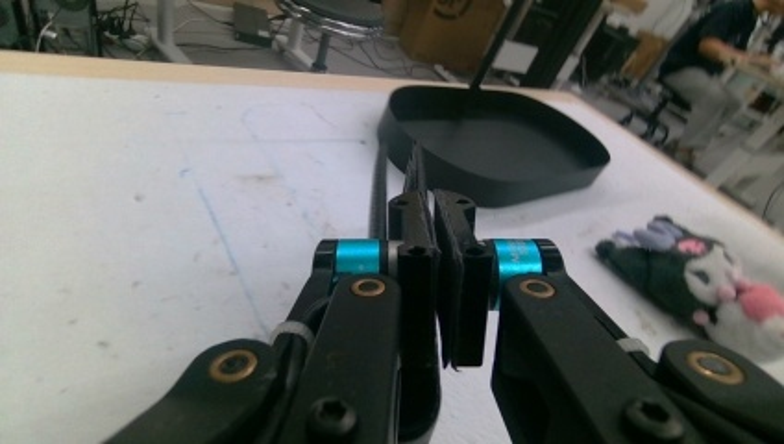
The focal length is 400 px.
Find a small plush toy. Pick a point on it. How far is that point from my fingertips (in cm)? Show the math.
Where the fingertips would meet: pixel (426, 248), depth ≈ 11.4 cm
Small plush toy: pixel (675, 263), depth ≈ 29.7 cm
Forward = object depth - fingertip depth = 29.7 - 11.4 = 18.3 cm
Right of the fingertips ≈ 20.2 cm
Down from the fingertips ≈ 2.3 cm
Total distance = √(forward² + right² + down²) = √(18.3² + 20.2² + 2.3²) = 27.4 cm
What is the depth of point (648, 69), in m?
3.579
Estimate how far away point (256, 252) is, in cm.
22.1
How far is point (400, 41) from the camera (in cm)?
276.0
